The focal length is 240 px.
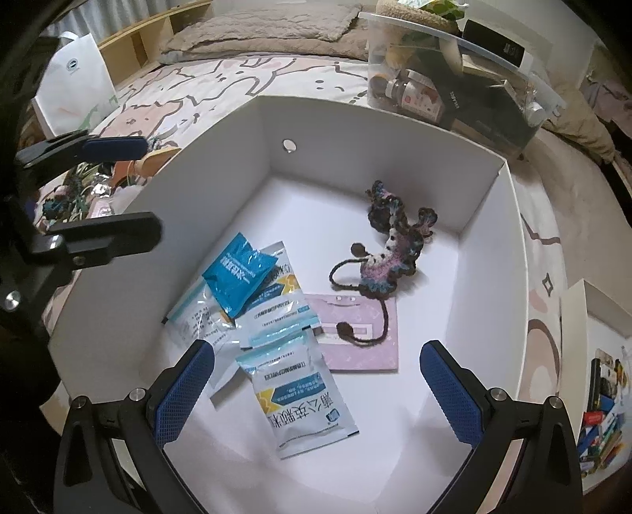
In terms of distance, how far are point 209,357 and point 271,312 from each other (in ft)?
0.32

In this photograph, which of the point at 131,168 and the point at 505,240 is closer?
the point at 505,240

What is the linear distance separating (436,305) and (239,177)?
0.24 meters

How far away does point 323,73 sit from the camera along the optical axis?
467 mm

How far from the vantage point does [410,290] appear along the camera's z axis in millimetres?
221

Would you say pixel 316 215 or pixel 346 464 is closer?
pixel 346 464

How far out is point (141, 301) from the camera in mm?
174

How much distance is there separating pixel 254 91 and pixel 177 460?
651mm

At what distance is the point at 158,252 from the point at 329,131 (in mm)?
202

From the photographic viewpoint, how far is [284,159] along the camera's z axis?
278mm

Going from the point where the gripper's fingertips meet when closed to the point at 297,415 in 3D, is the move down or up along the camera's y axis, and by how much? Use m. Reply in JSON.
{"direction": "down", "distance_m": 0.071}

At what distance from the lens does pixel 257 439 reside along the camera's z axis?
0.16 metres

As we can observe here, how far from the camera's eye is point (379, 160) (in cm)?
22.6

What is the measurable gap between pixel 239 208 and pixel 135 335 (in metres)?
0.18

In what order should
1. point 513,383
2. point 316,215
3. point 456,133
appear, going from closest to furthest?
point 513,383 → point 316,215 → point 456,133

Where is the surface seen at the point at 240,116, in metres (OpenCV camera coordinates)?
(-0.078, -0.157, 0.200)

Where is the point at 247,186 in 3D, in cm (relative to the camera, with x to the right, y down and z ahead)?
(-8.4, -10.1, 26.9)

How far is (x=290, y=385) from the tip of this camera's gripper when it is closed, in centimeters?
6.5

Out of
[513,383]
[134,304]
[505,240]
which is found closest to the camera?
[513,383]

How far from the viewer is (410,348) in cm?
19.5

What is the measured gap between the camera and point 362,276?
0.718ft

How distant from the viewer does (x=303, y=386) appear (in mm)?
169

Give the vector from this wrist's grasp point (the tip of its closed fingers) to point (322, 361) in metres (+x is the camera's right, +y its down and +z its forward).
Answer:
(0.002, 0.032, 0.050)

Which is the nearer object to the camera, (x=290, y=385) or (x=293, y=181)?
(x=290, y=385)

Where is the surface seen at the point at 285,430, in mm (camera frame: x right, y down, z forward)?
(-24, 118, 153)

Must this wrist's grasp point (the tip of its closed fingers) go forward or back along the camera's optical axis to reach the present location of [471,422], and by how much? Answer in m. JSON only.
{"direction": "back", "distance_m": 0.071}

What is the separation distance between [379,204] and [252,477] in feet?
0.88
